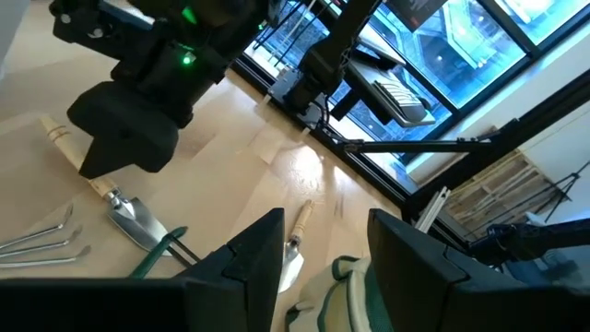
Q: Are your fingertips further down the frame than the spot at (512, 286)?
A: No.
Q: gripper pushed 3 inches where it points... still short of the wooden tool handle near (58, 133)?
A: Yes.
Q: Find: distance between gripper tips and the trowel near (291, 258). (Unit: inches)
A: 11.3 inches.
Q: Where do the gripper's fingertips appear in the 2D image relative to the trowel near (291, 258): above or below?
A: Above.
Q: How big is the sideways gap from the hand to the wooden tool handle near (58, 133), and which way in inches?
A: Left by 9.0 inches.
